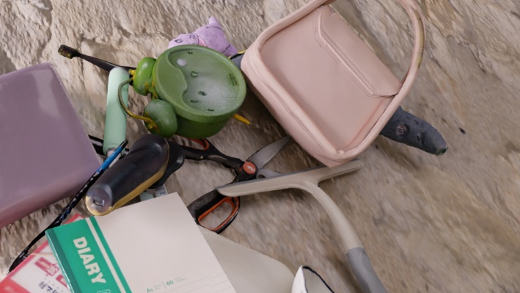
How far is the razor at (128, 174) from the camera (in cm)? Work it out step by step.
Opposite edges: (91, 215), (171, 142)
Real size across the line of sight ≈ 11.6 cm
Apparent size = √((171 - 91)² + (215 - 142)²) = 108 px
Focal length ≈ 670 px
Depth = focal length · real size / apparent size = 670 · 11.6 / 108 = 72.0 cm
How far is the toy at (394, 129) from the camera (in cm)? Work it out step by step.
Opposite edges: (240, 52), (447, 152)
Real size across the line of sight ≈ 31.4 cm
Apparent size = √((447 - 240)² + (152 - 52)²) = 230 px
Depth = focal length · real size / apparent size = 670 · 31.4 / 230 = 91.5 cm
